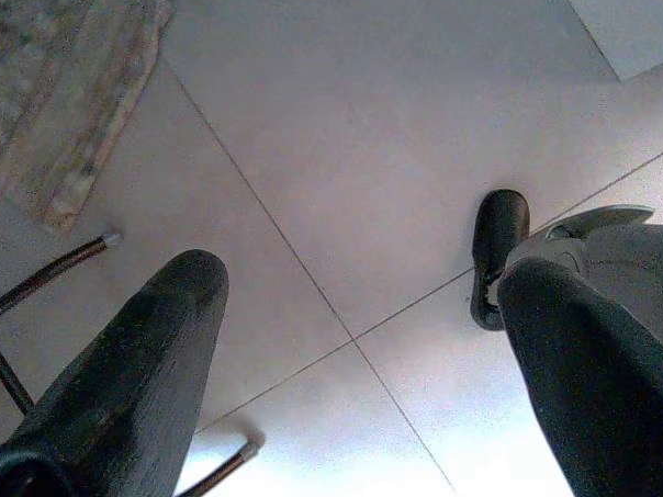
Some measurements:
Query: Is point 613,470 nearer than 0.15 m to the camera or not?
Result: yes
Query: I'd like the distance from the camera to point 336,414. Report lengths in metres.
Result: That's 0.664 m.
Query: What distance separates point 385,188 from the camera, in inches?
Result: It's about 24.1 in away.
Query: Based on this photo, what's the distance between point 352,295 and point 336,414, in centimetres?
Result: 18.3 cm
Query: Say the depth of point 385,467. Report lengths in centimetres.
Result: That's 66.4 cm.
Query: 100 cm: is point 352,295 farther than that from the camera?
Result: no
